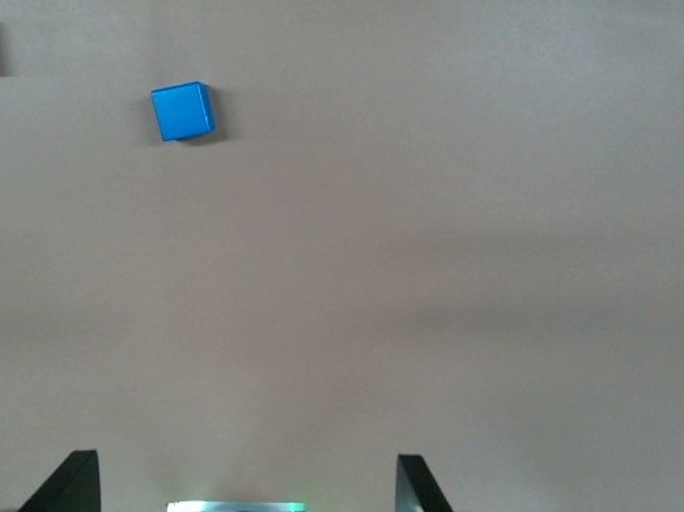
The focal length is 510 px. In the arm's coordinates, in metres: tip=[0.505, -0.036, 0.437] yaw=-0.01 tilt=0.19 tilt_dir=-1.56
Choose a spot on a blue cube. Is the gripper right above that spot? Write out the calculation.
Blue cube: at (183, 106)
Where the gripper would land: (271, 219)
Gap right in the picture ≈ -0.083 m
Gap up in the picture ≈ 0.123 m
Picture right, in the arm's axes = (cos(yaw), sin(yaw)) = (cos(-0.01), sin(-0.01)) = (1.000, -0.010)
Picture up, in the arm's axes = (-sin(yaw), cos(yaw)) = (0.010, 1.000)
Move = gap right × picture right + gap up × picture up = -0.083 × (1.000, -0.010) + 0.123 × (0.010, 1.000) = (-0.082, 0.124) m
Target = tip + move = (0.505, -0.036) + (-0.082, 0.124) = (0.423, 0.088) m
Length of the move = √((-0.082)² + 0.124²) = 0.149 m
Lined up (within 0.02 m)? 0.149 ≥ 0.02, so no
